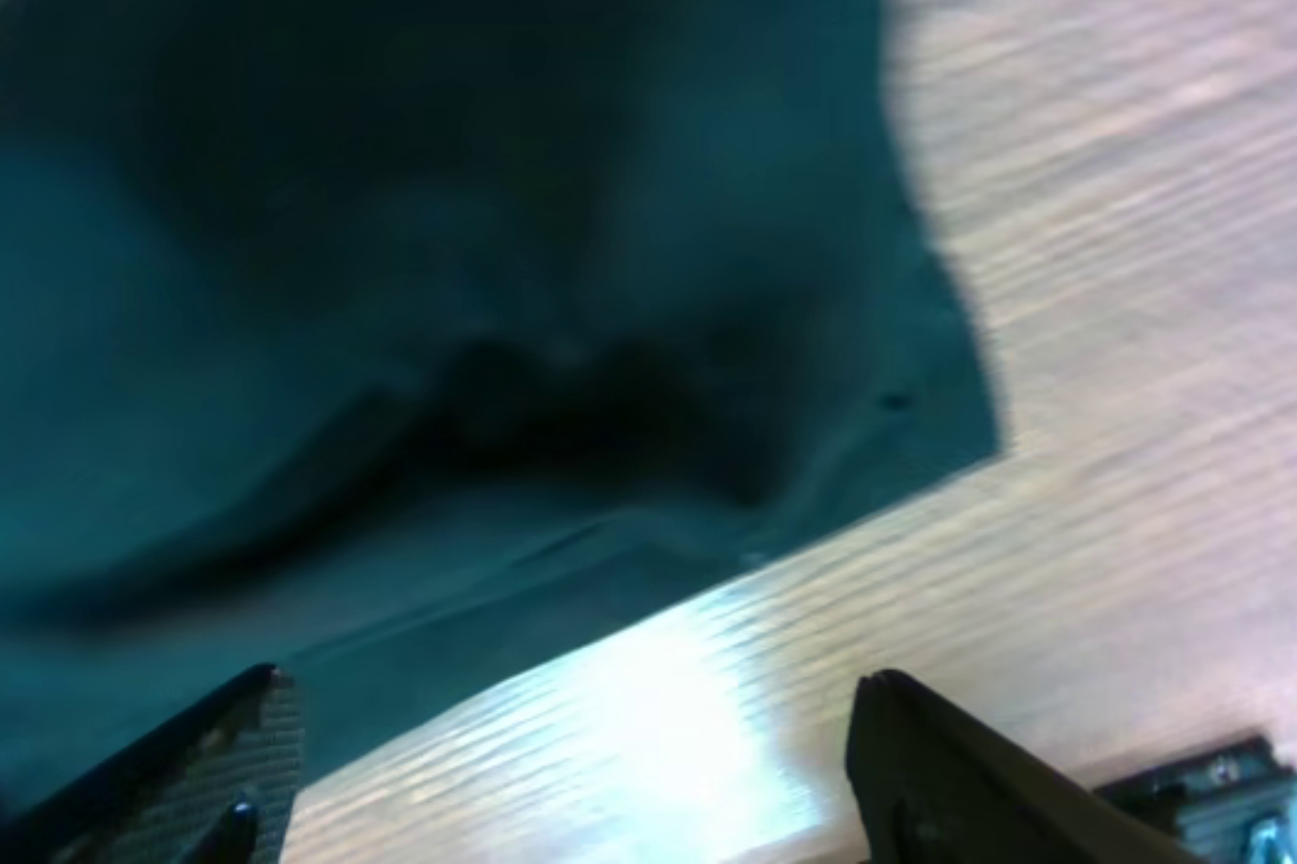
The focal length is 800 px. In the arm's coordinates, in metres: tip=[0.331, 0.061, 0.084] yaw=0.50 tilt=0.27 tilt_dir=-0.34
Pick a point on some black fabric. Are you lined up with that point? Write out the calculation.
Black fabric: pixel (392, 323)
Going straight down, the gripper lands at: (497, 336)
Gap right in the picture ≈ -0.020 m
Gap up in the picture ≈ 0.004 m
Picture right, in the arm's axes = (cos(yaw), sin(yaw)) = (cos(0.50), sin(0.50)) = (0.878, 0.479)
Picture up, in the arm's axes = (-sin(yaw), cos(yaw)) = (-0.479, 0.878)
Move = gap right × picture right + gap up × picture up = -0.020 × (0.878, 0.479) + 0.004 × (-0.479, 0.878) = (-0.019, -0.006) m
Goal = tip + move = (0.331, 0.061) + (-0.019, -0.006) = (0.312, 0.055) m
Length of the move = √((-0.019)² + (-0.006)²) = 0.01992 m
Lined up (within 0.02 m)? 0.01992 < 0.02, so yes
